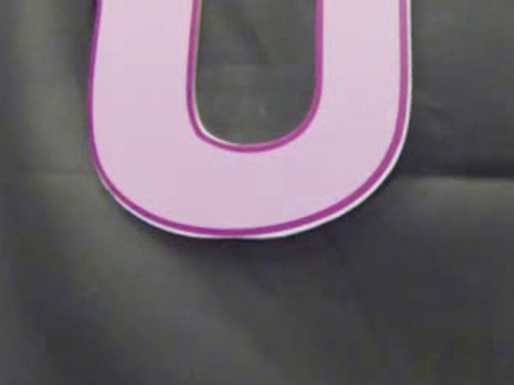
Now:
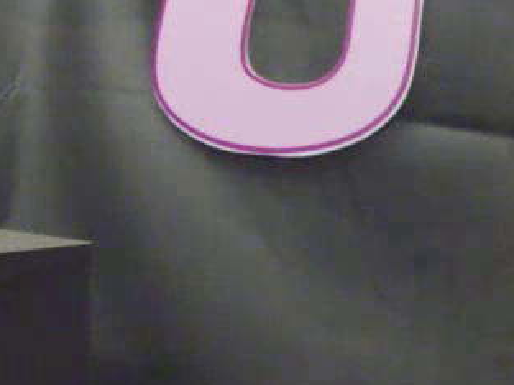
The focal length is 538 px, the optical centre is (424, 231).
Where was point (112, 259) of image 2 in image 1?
[77, 374]
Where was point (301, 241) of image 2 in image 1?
[298, 340]
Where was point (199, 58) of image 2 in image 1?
[141, 121]
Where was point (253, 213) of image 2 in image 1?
[234, 310]
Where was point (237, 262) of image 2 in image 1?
[225, 370]
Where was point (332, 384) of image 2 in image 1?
out of view
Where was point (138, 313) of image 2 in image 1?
out of view
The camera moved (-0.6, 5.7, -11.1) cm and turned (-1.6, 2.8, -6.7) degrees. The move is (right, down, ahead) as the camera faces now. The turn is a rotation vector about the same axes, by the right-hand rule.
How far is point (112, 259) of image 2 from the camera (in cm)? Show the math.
In image 1: (77, 374)
Lens distortion: too large to triangulate
Estimated depth ≈ 46.7 cm
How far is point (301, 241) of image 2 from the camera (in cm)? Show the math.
In image 1: (298, 340)
Lens distortion: too large to triangulate
Estimated depth ≈ 47.8 cm
